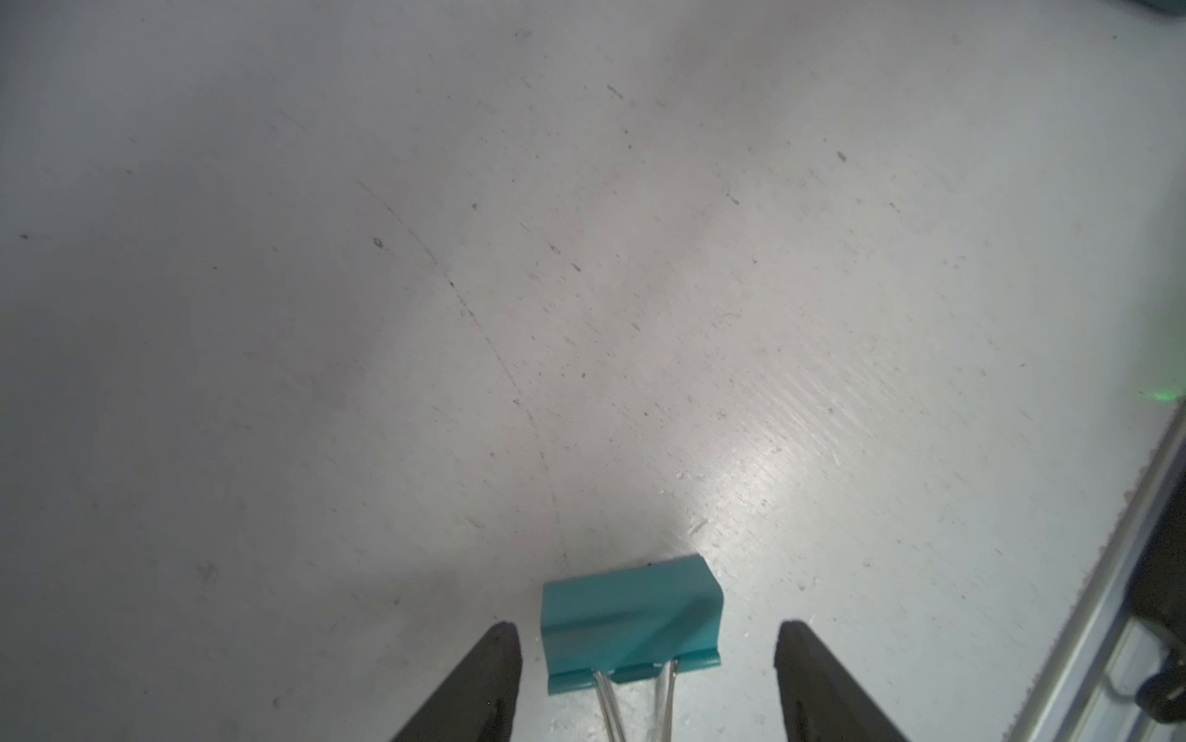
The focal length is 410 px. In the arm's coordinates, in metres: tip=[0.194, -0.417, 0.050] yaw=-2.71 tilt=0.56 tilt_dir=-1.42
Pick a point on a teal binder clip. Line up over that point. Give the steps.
Teal binder clip: at (628, 616)
Spot straight below the gripper: (621, 612)
Offset right in the image: about 0.002 m
Offset up in the image: about -0.001 m
Image right, in the arm's axes = (cos(yaw), sin(yaw)) = (cos(-2.71), sin(-2.71)) = (-0.908, -0.418)
Image up, in the arm's axes = (-sin(yaw), cos(yaw)) = (0.418, -0.908)
Move = offset right * image right + offset up * image up = 0.002 * (-0.908, -0.418) + (-0.001) * (0.418, -0.908) = (-0.002, 0.000) m
Target = tip + move = (0.194, -0.417) + (-0.002, 0.000) = (0.192, -0.417) m
Length of the move = sqrt((-0.002)^2 + 0.000^2) = 0.002 m
Lined up before the move (within 0.02 m)? 0.002 < 0.02, so yes
